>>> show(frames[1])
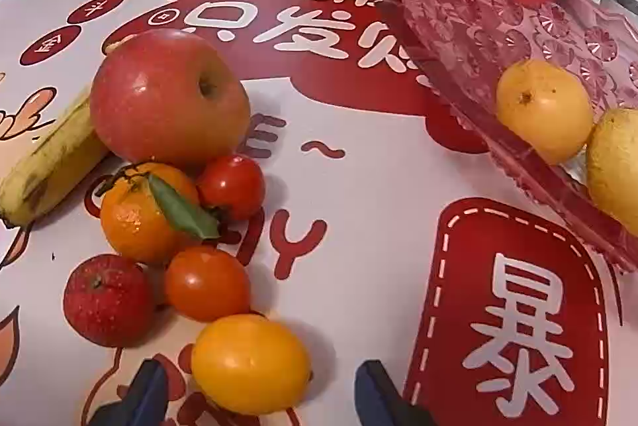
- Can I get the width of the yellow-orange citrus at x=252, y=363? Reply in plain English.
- Looks like 3.6 cm.
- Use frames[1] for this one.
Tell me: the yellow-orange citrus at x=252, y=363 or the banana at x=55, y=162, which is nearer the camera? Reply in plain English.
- The yellow-orange citrus is nearer.
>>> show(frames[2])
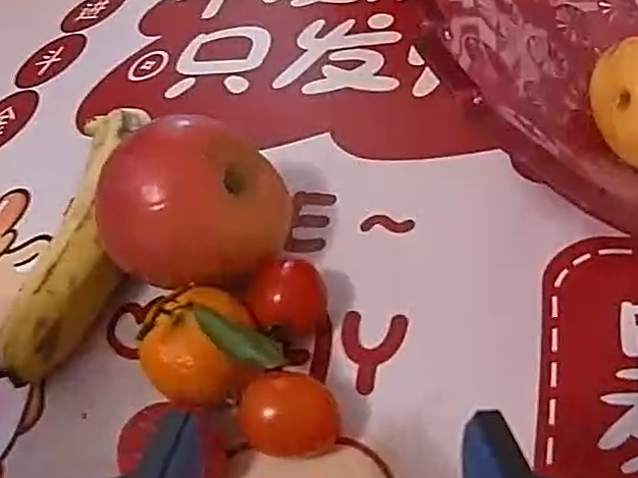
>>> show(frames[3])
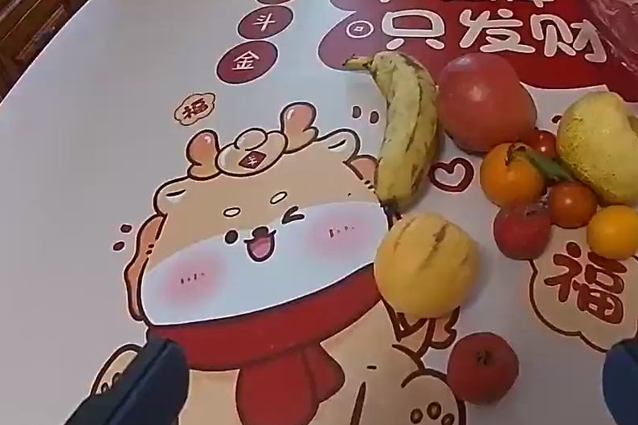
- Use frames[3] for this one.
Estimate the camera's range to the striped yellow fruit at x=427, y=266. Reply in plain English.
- Approximately 22.7 cm.
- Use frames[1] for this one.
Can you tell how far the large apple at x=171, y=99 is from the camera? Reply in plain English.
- Maybe 14.2 cm.
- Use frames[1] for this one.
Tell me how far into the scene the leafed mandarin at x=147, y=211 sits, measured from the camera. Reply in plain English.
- Looks like 14.0 cm.
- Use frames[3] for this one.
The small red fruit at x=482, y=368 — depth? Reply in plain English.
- The camera is 21.6 cm from the small red fruit at x=482, y=368.
